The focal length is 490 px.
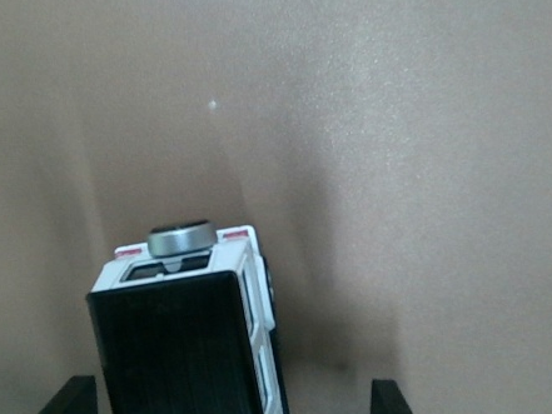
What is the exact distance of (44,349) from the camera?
18.6 cm

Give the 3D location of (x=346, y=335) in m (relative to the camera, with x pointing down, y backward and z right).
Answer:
(0.049, -0.184, 0.027)

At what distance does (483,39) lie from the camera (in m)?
0.174

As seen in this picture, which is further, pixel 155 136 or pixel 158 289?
pixel 155 136

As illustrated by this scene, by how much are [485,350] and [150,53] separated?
16.8cm

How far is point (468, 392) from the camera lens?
18.6cm

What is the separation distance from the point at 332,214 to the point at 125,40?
0.098 metres

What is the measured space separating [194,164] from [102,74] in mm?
47

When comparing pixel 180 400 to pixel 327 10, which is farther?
pixel 327 10

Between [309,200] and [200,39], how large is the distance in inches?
2.77

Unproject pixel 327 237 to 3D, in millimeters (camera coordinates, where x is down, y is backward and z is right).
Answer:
(11, -181, 19)

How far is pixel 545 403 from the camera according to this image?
0.612 ft

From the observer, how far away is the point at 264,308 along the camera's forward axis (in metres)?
0.156

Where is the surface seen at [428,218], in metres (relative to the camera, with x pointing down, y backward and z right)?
(0.004, -0.180, 0.057)

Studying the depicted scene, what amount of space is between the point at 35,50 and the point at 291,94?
94 mm

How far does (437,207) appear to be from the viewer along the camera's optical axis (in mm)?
180

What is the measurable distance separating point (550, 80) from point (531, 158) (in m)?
0.028

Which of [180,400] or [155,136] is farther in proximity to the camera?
[155,136]

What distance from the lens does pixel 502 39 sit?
0.174 m

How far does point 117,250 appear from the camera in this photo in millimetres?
165

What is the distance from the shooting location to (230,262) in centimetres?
13.1
